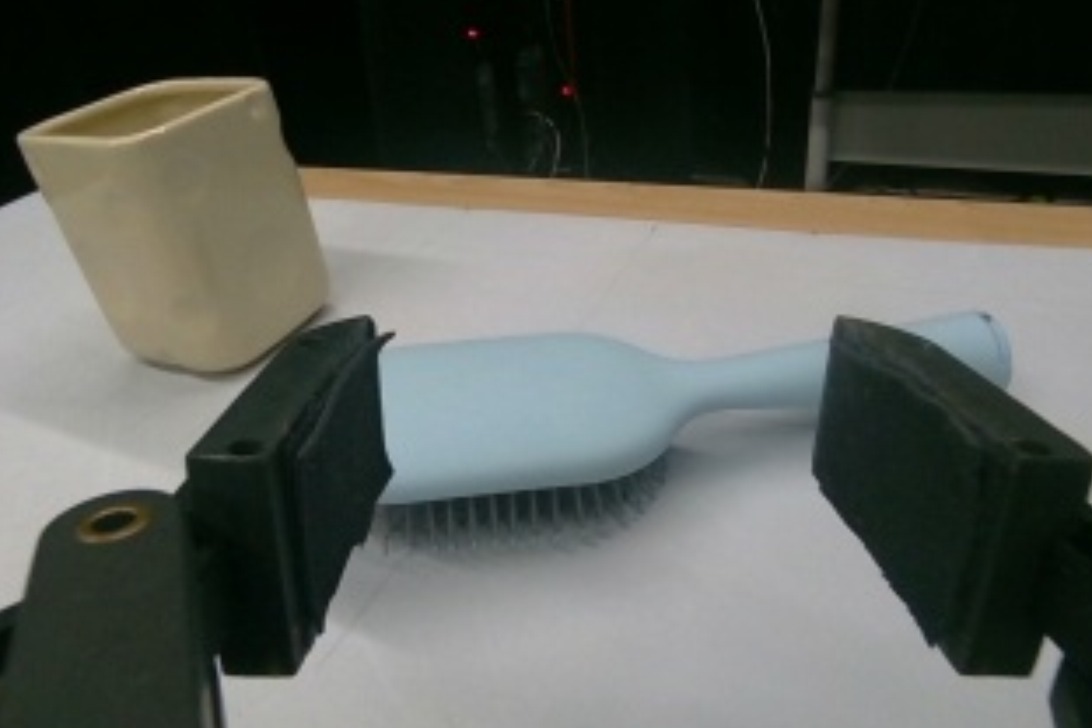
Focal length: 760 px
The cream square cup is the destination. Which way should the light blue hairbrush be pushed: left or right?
left
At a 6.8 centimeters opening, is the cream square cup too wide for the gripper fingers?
yep
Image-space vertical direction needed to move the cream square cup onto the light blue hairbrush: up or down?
down
